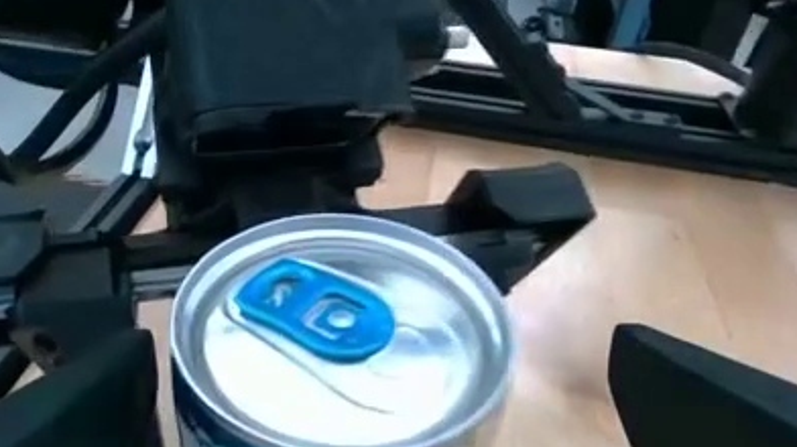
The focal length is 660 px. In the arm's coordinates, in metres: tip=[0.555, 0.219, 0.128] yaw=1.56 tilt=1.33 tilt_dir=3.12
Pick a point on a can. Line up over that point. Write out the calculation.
Can: pixel (342, 330)
Spot straight below the gripper: (375, 361)
Offset right in the image ≈ -0.006 m
Offset up in the image ≈ 0.000 m
Image right, in the arm's axes = (cos(yaw), sin(yaw)) = (cos(1.56), sin(1.56)) = (0.011, 1.000)
Image up, in the arm's axes = (-sin(yaw), cos(yaw)) = (-1.000, 0.011)
Move = offset right × image right + offset up × image up = -0.006 × (0.011, 1.000) + 0.000 × (-1.000, 0.011) = (0.000, -0.006) m
Goal = tip + move = (0.555, 0.219) + (0.000, -0.006) = (0.555, 0.213) m
Distance to move = √(0.000² + (-0.006)²) = 0.006 m
Lined up before moving (within 0.02 m)? 0.006 < 0.02, so yes
